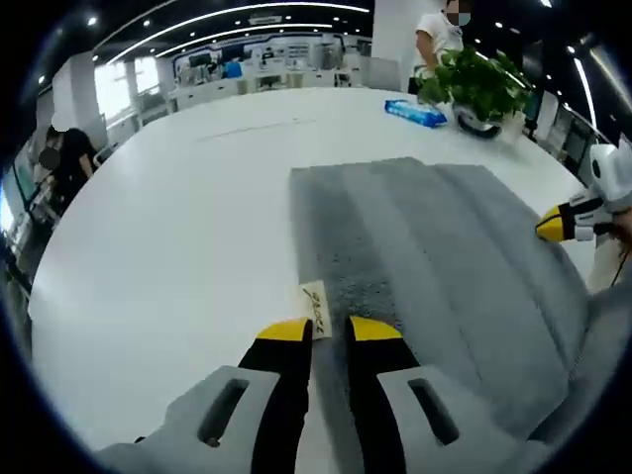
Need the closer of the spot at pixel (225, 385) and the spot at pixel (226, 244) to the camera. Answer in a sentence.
Looking at the spot at pixel (225, 385) and the spot at pixel (226, 244), the camera sits closer to the spot at pixel (225, 385).
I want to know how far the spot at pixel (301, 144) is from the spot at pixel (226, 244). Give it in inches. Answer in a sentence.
Between the spot at pixel (301, 144) and the spot at pixel (226, 244), the distance is 8.4 in.
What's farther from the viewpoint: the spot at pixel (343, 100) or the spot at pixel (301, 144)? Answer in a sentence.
From the camera's viewpoint, the farther of the spot at pixel (343, 100) and the spot at pixel (301, 144) is the spot at pixel (343, 100).
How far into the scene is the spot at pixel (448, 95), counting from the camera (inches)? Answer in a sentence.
Seen from the camera, the spot at pixel (448, 95) lies at a depth of 17.0 in.
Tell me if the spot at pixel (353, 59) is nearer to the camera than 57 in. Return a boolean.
False
